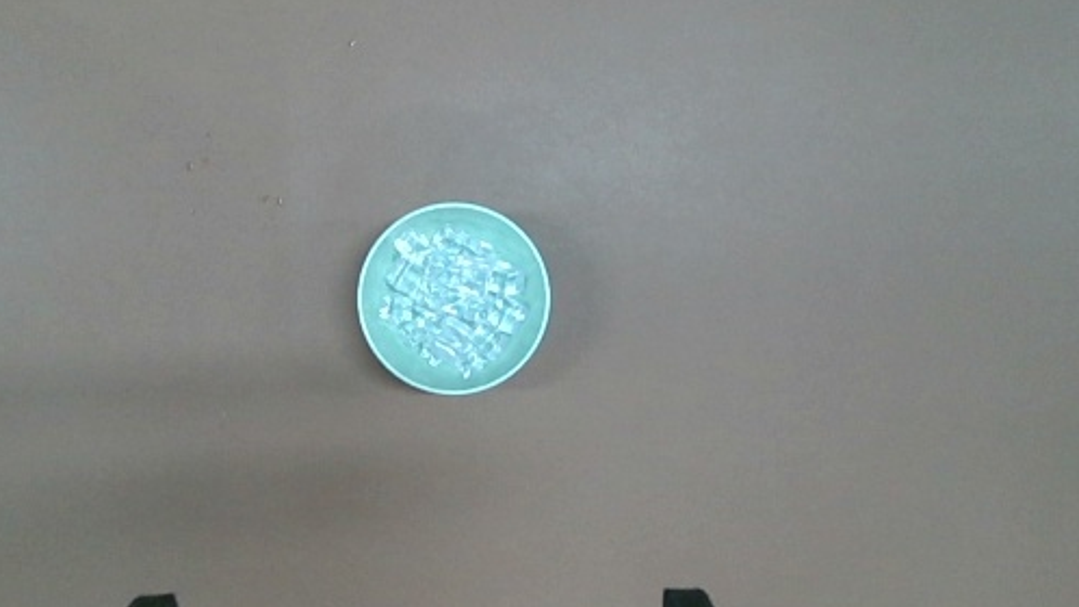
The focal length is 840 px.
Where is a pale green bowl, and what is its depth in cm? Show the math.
Position in the image: (479, 222)
Endpoints: (358, 298), (549, 298)
Size in the image = 549 - 358 = 191 px
True size ≈ 13.5 cm
Depth = focal length · true size / size in the image = 840 · 13.5 / 191 = 59.4 cm
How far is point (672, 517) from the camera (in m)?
0.66
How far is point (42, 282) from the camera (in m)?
0.63
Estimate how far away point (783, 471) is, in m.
0.66
